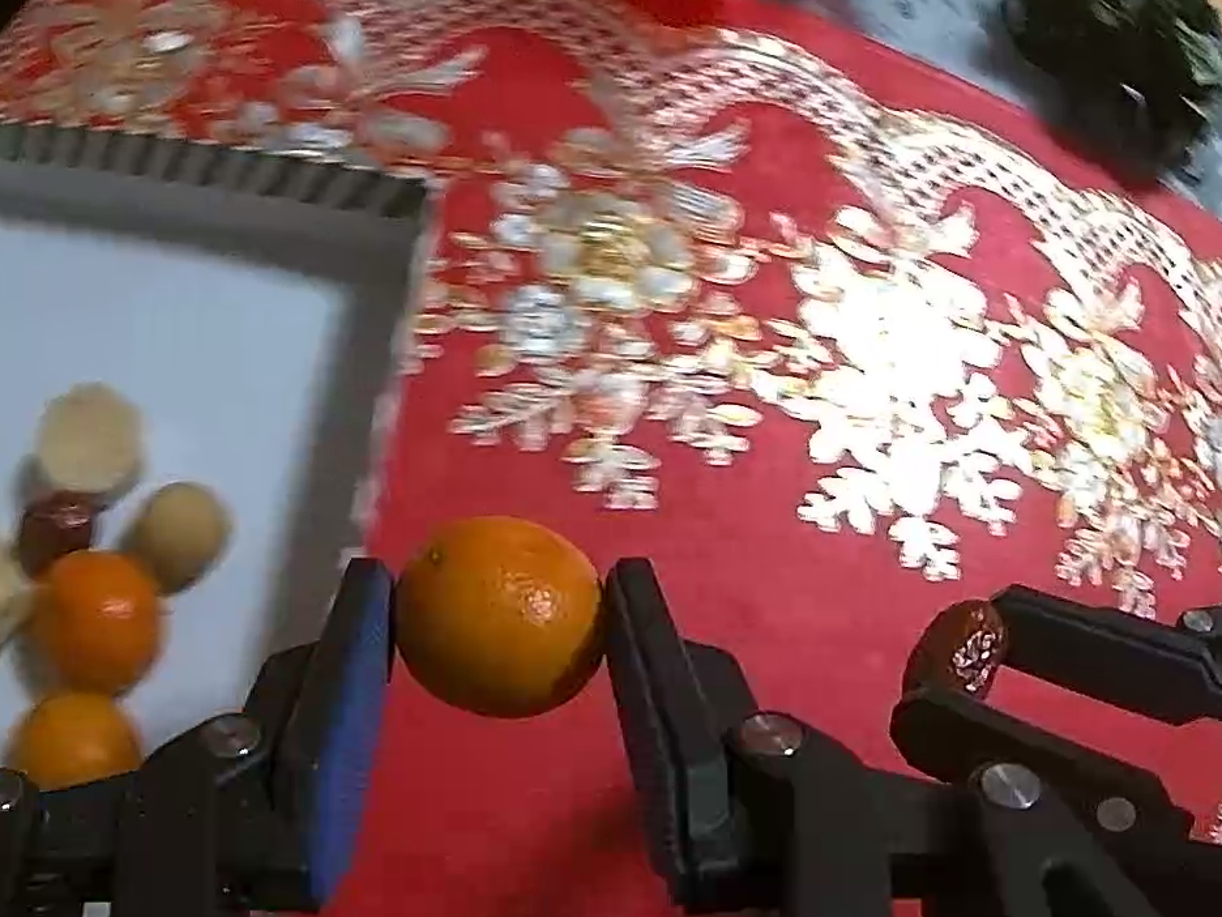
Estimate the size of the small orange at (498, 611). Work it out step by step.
Physical span ≈ 2.9 cm
Endpoints: (498, 517), (498, 716)
Span in the image = 716 − 517 = 199 px
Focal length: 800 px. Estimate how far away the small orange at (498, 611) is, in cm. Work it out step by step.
Distance = focal length × physical span ÷ span in the image = 800 × 2.9 ÷ 199 = 11.7 cm
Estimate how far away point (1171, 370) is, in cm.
27.4
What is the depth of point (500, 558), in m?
0.111
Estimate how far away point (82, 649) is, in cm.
16.2
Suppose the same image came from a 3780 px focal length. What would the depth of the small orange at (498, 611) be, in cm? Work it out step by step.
Distance = focal length × physical span ÷ span in the image = 3780 × 2.9 ÷ 199 = 55.1 cm
